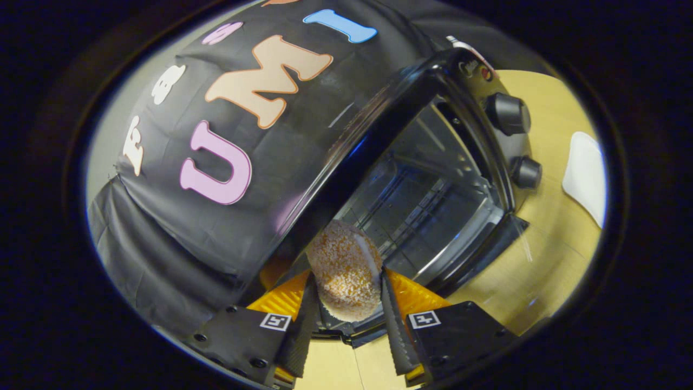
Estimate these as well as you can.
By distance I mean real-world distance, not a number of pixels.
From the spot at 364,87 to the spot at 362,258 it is 57.8 centimeters.
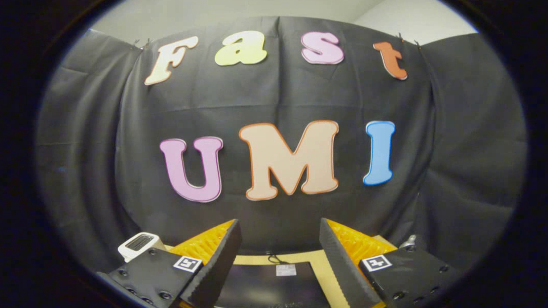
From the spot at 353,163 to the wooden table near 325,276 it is 52.0 centimeters.
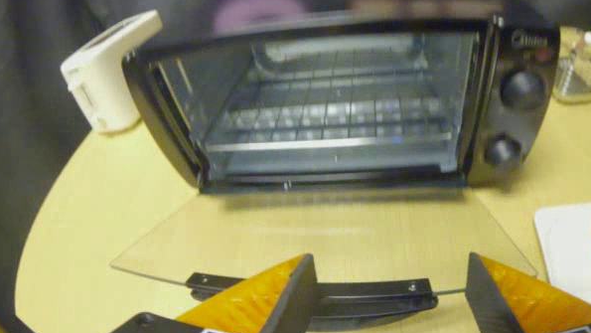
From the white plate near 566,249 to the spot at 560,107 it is 26.8 centimeters.
